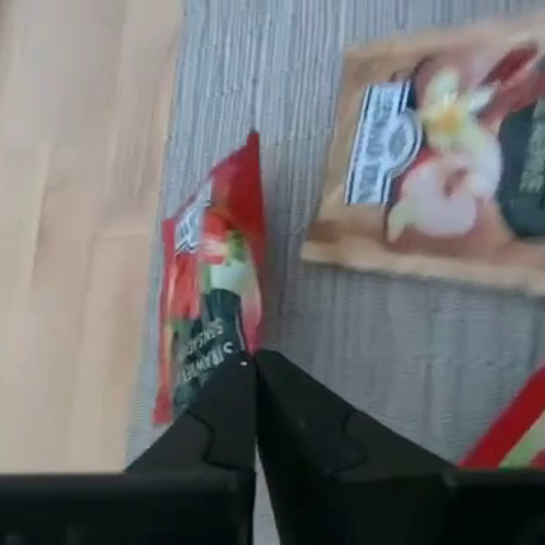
Splitting the photo down the middle, which half would be safe to throw away if the tan sachet located at (506, 171) is needed, right or left? Left.
If this photo were placed immediately to the left of another photo, would the tan sachet located at (506, 171) be closer to the join than to this photo's outer edge? Yes.
